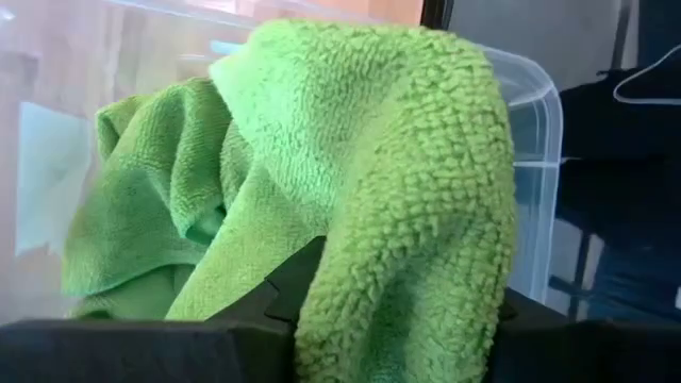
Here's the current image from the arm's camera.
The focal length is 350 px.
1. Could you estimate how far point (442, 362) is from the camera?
around 6.3 cm
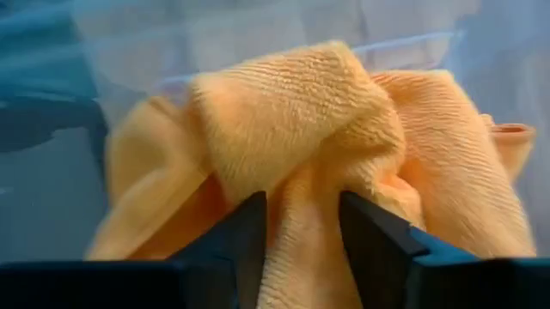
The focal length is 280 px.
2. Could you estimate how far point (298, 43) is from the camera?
around 20.9 cm
